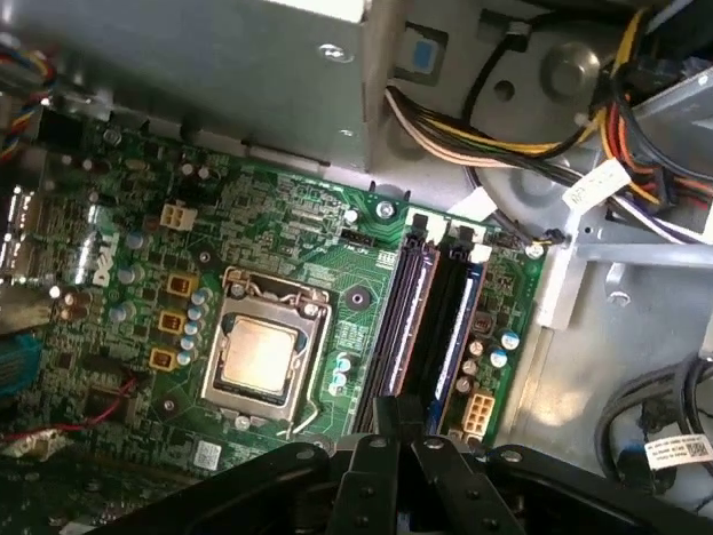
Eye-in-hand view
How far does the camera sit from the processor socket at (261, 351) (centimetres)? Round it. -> Depth: 21 centimetres.
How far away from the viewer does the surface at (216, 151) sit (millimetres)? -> The depth is 211 millimetres.
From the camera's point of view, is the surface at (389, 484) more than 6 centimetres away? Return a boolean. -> true
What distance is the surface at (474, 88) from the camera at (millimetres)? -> Roughly 214 millimetres.
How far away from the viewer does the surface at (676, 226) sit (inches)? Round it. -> Roughly 8 inches from the viewpoint.
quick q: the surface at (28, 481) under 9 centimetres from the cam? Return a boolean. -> false
